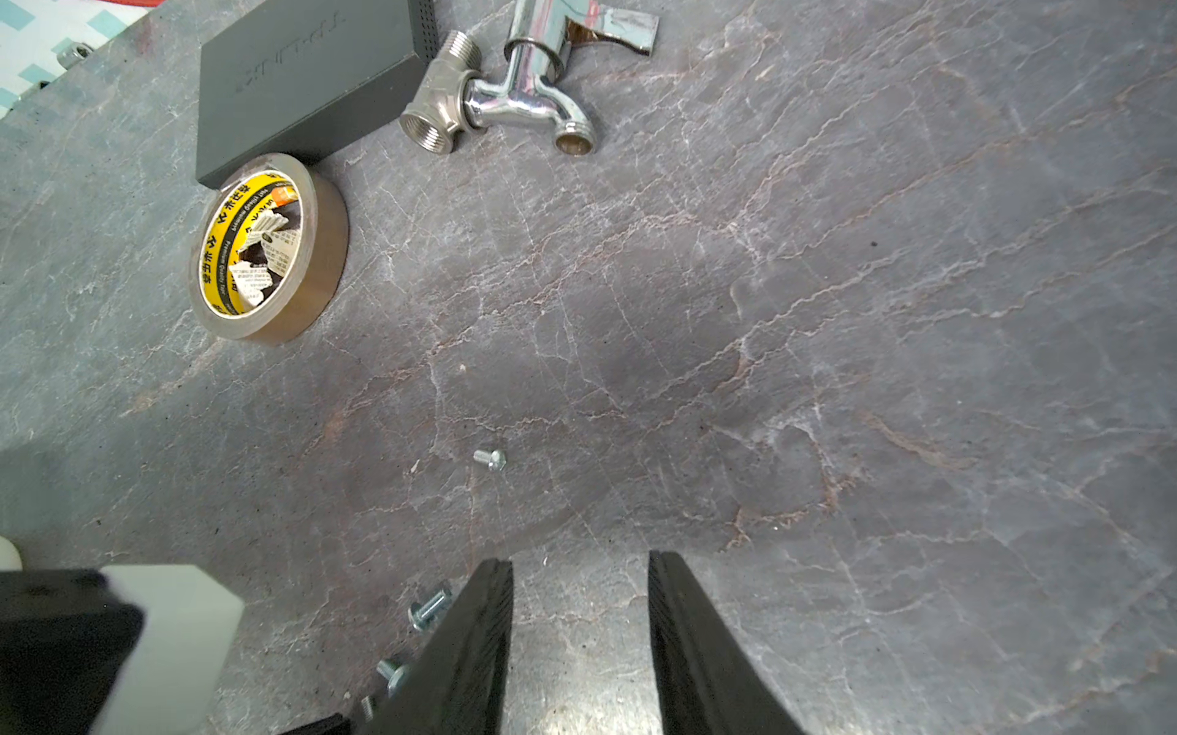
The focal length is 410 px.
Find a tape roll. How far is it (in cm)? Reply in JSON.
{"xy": [276, 192], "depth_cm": 24.2}
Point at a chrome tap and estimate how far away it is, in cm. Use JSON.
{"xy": [460, 103], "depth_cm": 19.7}
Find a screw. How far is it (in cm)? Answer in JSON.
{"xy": [423, 614], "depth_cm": 17.1}
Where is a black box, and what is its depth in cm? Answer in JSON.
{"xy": [312, 72], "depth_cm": 23.3}
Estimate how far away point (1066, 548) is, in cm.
11.7
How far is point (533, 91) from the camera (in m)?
0.188
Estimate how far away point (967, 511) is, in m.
0.126
